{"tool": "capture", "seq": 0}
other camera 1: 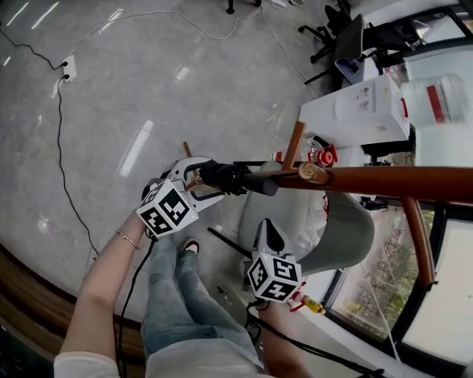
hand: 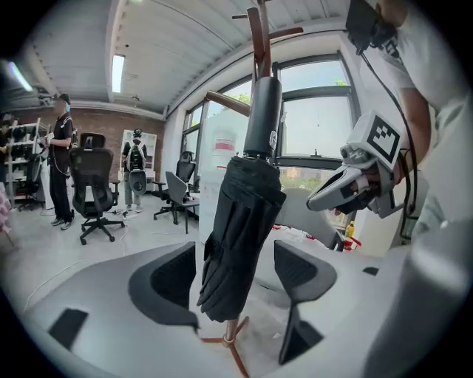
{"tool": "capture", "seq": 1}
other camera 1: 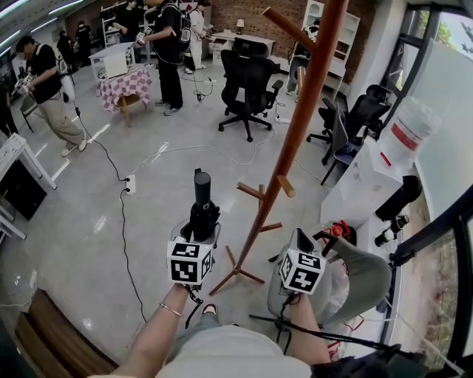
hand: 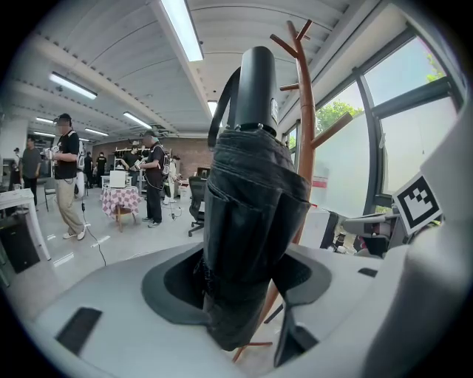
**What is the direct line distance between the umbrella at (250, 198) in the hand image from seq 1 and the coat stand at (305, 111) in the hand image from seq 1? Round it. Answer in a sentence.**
The real-world distance between the umbrella at (250, 198) in the hand image from seq 1 and the coat stand at (305, 111) in the hand image from seq 1 is approximately 25 centimetres.

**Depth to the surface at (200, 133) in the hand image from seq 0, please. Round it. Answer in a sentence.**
In camera coordinates, the surface at (200, 133) in the hand image from seq 0 has a depth of 221 centimetres.

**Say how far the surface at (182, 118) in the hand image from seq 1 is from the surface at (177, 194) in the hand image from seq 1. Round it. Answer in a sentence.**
The vector from the surface at (182, 118) in the hand image from seq 1 to the surface at (177, 194) in the hand image from seq 1 has a length of 272 centimetres.

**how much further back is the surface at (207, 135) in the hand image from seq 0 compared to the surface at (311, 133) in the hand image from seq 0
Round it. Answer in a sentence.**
The depth gap between the surface at (311, 133) in the hand image from seq 0 and the farther surface at (207, 135) in the hand image from seq 0 is 119 centimetres.

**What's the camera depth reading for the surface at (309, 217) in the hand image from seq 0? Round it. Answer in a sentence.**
The surface at (309, 217) in the hand image from seq 0 sits 61 centimetres from the camera.

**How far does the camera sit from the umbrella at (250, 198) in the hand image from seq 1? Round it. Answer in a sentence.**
Looking through the camera, the umbrella at (250, 198) in the hand image from seq 1 is about 7 centimetres away.

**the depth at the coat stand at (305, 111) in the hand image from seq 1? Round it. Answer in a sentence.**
The picture puts the coat stand at (305, 111) in the hand image from seq 1 at a depth of 19 centimetres.

